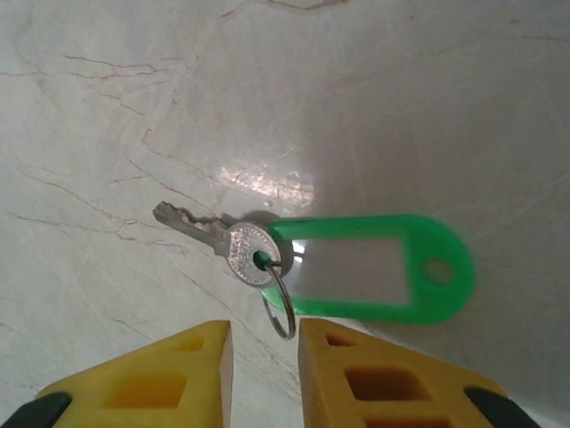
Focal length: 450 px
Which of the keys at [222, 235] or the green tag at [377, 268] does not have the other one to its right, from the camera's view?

the green tag

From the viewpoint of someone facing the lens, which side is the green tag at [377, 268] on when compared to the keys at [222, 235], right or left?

left

